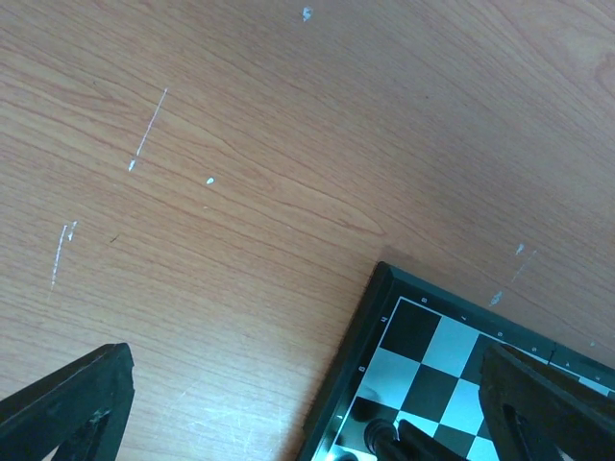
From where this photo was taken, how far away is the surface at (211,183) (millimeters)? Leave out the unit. 204
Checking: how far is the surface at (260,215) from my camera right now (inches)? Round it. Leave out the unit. 8
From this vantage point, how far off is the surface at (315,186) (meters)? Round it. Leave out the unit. 0.22
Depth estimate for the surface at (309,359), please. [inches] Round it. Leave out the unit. 9
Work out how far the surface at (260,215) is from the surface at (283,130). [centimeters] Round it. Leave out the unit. 5
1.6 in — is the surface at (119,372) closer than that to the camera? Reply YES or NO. NO
